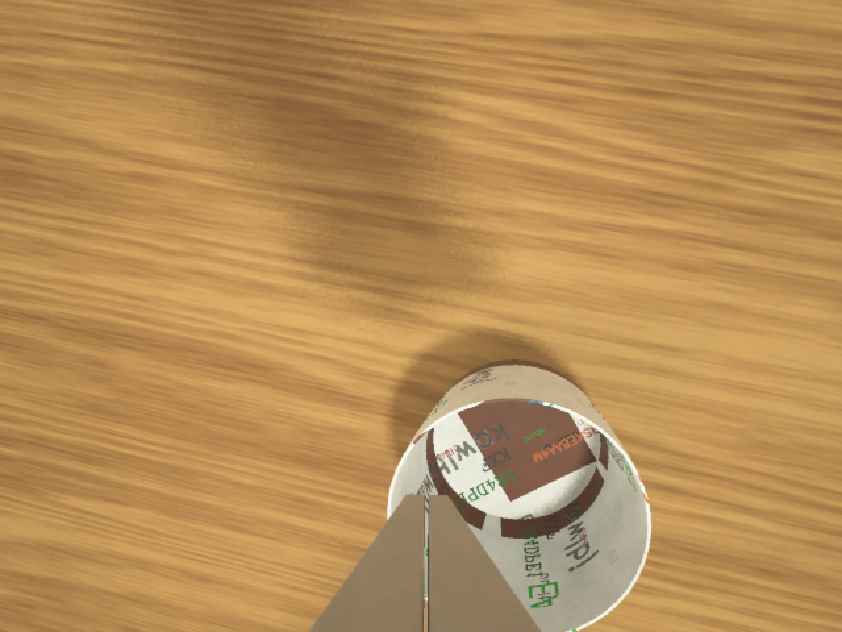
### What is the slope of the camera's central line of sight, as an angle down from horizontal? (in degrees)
Approximately 77°

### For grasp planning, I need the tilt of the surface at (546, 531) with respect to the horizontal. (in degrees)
Approximately 84°

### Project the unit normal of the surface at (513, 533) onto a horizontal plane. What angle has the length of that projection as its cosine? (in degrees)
Approximately 6°

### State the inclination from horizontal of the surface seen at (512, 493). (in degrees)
Approximately 0°

